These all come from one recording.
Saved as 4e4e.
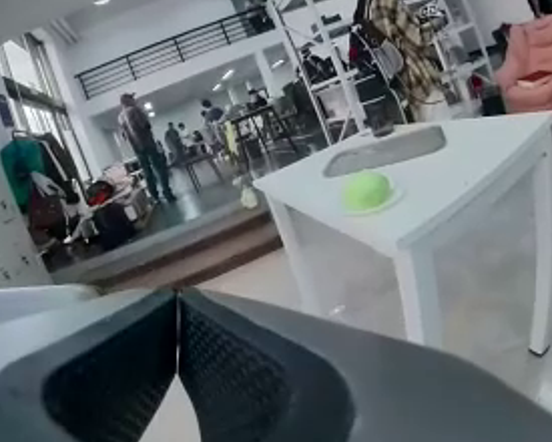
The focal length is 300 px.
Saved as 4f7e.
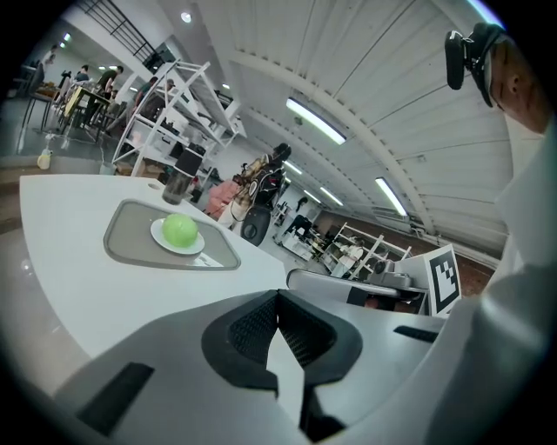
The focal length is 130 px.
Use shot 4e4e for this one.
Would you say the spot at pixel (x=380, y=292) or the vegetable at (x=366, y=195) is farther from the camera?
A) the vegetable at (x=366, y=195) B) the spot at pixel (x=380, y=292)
B
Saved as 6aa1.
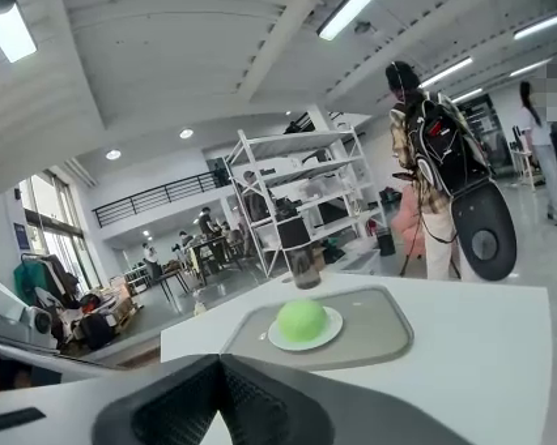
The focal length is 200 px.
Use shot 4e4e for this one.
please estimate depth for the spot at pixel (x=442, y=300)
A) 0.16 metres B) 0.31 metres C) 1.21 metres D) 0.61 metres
D
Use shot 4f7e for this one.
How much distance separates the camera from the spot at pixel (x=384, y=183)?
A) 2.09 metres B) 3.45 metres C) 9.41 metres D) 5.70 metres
A
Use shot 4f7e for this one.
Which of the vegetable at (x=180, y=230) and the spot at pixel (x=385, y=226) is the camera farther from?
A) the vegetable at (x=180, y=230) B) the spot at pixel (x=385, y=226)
B
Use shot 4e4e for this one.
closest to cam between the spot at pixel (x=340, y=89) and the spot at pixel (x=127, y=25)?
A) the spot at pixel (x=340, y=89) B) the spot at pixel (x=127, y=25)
A
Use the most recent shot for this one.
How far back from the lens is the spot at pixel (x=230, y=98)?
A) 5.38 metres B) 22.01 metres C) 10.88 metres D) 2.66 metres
D
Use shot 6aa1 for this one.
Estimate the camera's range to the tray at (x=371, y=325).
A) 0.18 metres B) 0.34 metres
B
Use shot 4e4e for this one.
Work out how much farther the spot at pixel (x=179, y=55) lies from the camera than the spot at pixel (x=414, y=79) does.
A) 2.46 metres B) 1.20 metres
A
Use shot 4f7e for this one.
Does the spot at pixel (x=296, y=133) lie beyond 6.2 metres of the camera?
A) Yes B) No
B
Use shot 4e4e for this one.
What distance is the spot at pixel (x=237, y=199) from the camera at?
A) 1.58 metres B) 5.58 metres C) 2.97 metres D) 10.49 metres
C
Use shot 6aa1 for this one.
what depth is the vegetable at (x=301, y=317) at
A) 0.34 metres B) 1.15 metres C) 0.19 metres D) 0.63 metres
A
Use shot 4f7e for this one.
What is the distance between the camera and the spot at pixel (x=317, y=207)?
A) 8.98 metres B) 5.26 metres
B
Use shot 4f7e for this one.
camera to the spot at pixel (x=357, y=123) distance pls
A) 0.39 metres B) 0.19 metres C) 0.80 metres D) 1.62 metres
D
